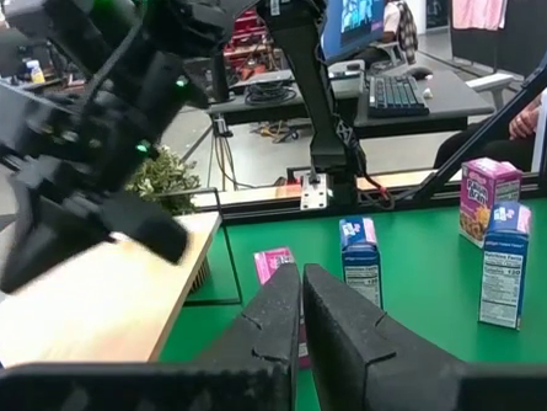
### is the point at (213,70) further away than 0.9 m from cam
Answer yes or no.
yes

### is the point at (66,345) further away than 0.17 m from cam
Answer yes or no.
yes

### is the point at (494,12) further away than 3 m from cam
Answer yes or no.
yes

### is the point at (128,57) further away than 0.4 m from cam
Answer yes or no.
no

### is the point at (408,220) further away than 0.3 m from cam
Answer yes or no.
yes

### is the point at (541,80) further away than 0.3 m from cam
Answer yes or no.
yes

